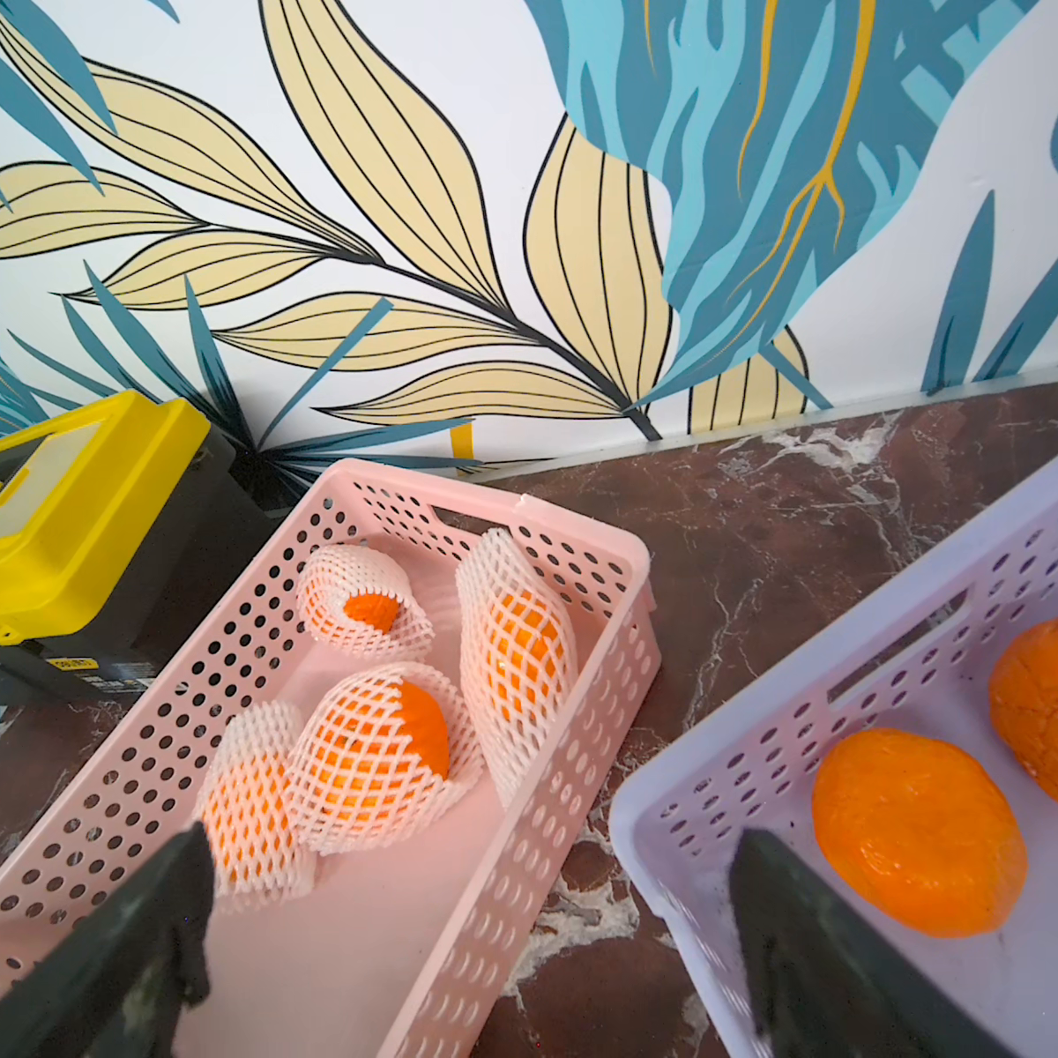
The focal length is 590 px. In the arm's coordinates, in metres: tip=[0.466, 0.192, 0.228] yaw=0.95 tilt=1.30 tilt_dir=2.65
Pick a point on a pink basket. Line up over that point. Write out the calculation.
Pink basket: at (371, 967)
Spot straight below the gripper: (692, 1055)
Gap right in the picture ≈ -0.145 m
Gap up in the picture ≈ 0.036 m
Picture right, in the arm's axes = (cos(yaw), sin(yaw)) = (cos(0.95), sin(0.95)) = (0.582, 0.813)
Picture up, in the arm's axes = (-sin(yaw), cos(yaw)) = (-0.813, 0.582)
Move = gap right × picture right + gap up × picture up = -0.145 × (0.582, 0.813) + 0.036 × (-0.813, 0.582) = (-0.114, -0.097) m
New position = tip + move = (0.466, 0.192) + (-0.114, -0.097) = (0.352, 0.095) m
Distance to move = √((-0.114)² + (-0.097)²) = 0.150 m
Already lined up (within 0.02 m)? 0.150 ≥ 0.02, so no
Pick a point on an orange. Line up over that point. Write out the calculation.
Orange: at (918, 835)
Spot straight below the gripper: (692, 1055)
Gap right in the picture ≈ 0.094 m
Gap up in the picture ≈ 0.045 m
Picture right, in the arm's axes = (cos(yaw), sin(yaw)) = (cos(0.95), sin(0.95)) = (0.582, 0.813)
Picture up, in the arm's axes = (-sin(yaw), cos(yaw)) = (-0.813, 0.582)
Move = gap right × picture right + gap up × picture up = 0.094 × (0.582, 0.813) + 0.045 × (-0.813, 0.582) = (0.018, 0.103) m
New position = tip + move = (0.466, 0.192) + (0.018, 0.103) = (0.484, 0.295) m
Distance to move = √(0.018² + 0.103²) = 0.105 m
Already lined up (within 0.02 m)? 0.105 ≥ 0.02, so no
